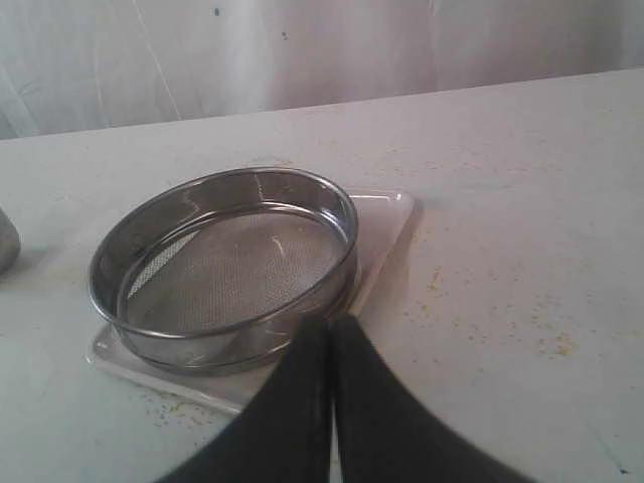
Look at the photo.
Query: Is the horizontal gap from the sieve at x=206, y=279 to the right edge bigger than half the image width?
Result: yes
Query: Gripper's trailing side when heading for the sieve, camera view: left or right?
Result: right
